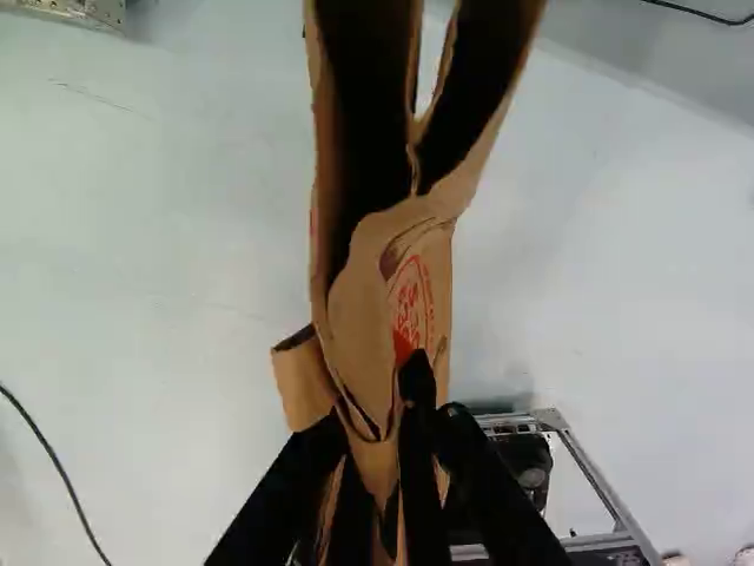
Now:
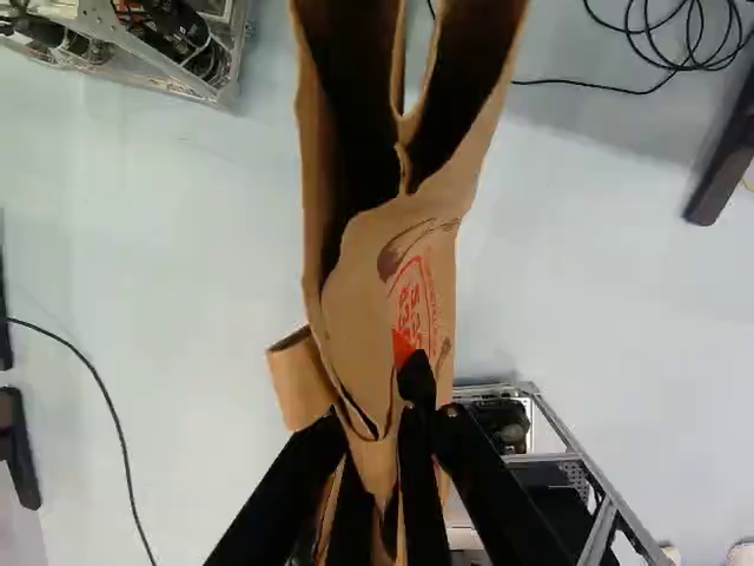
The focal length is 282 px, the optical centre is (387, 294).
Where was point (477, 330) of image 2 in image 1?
[489, 346]
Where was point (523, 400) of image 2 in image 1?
[546, 434]
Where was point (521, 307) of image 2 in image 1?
[547, 317]
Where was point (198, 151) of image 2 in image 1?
[87, 101]
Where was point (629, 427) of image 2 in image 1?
[658, 448]
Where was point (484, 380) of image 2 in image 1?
[495, 404]
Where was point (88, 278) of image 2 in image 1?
out of view
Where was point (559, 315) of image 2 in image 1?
[593, 326]
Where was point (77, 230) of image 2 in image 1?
out of view
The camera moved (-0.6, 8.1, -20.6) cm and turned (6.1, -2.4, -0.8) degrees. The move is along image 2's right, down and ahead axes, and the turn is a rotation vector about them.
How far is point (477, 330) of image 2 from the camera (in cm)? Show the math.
In image 1: (489, 346)
Lens distortion: small
Corrected for the turn = (489, 346) rotated by (-6.1, 2.4, 0.8) degrees = (505, 381)
Disparity in y = 381 − 330 = 51 px
Pixels from centre = 381 − 294 = 87 px
Depth = (focal length × move down − pixels from centre × move ahead) / disparity = (282 × 8.1 − 87 × (-20.6)) / 51 = (2284.2 − (-1792.2)) / 51 = 4076.4 / 51 = 79.9 cm
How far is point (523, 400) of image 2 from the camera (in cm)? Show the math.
In image 1: (546, 434)
Lens distortion: small
Corrected for the turn = (546, 434) rotated by (-6.1, 2.4, 0.8) degrees = (570, 481)
Disparity in y = 481 − 400 = 81 px
Pixels from centre = 481 − 294 = 187 px
Depth = (focal length × move down − pixels from centre × move ahead) / disparity = (282 × 8.1 − 187 × (-20.6)) / 81 = (2284.2 − (-3852.2)) / 81 = 6136.4 / 81 = 75.8 cm
